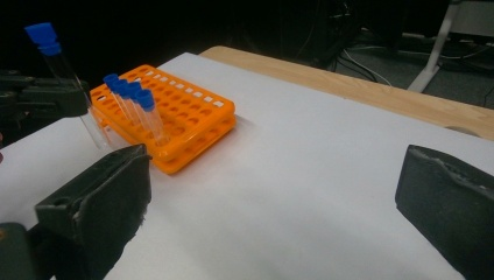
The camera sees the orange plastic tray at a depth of 333 millimetres.
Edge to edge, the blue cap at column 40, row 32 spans 15 millimetres.
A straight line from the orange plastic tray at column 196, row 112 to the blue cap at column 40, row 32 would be 175 millimetres long.
